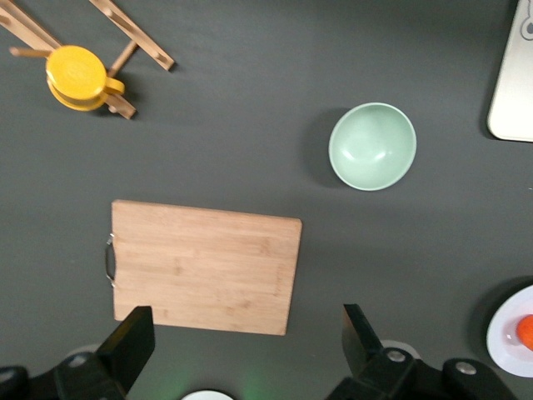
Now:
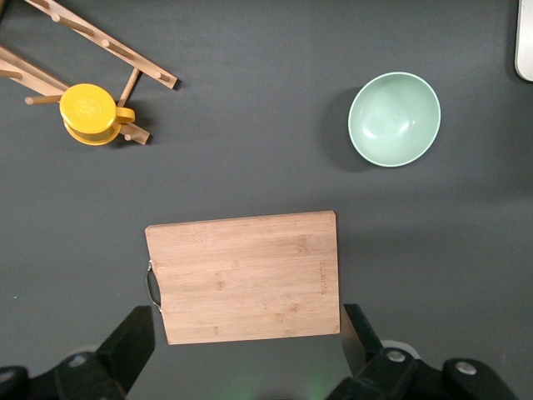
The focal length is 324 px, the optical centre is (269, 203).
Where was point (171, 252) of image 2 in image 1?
[134, 230]
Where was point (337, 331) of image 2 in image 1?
[282, 333]
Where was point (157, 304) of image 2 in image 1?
[111, 278]
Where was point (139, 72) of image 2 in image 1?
[136, 46]
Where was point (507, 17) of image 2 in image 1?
[488, 76]
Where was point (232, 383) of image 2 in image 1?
[172, 367]
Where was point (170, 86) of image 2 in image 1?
[165, 67]
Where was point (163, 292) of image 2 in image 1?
[119, 267]
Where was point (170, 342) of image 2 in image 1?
[116, 318]
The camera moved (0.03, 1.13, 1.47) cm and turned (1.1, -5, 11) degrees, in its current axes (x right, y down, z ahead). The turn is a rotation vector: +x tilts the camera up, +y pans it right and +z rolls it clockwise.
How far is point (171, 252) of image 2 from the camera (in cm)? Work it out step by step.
Same point in image 1: (134, 230)
Lens distortion: small
Corrected for the turn = (134, 230) rotated by (-1.1, 5, -11) degrees = (174, 257)
Shift in y = 257 - 252 = 5 px, too small to triangulate
Estimated depth ≈ 57.2 cm
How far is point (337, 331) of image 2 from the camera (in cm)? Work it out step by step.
Same point in image 1: (282, 333)
Lens distortion: small
Corrected for the turn = (282, 333) rotated by (-1.1, 5, -11) degrees = (336, 334)
Shift in y = 334 - 331 = 3 px, too small to triangulate
Estimated depth ≈ 60.6 cm
